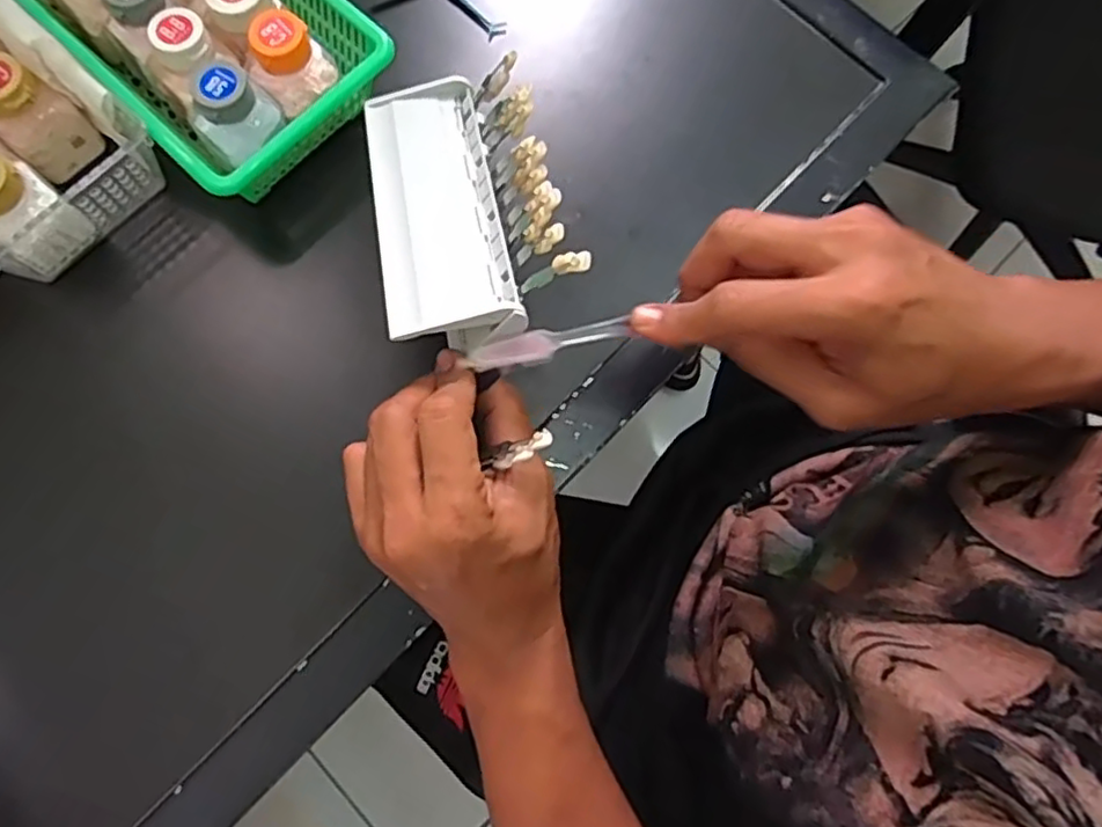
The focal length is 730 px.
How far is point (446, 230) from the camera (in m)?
0.35
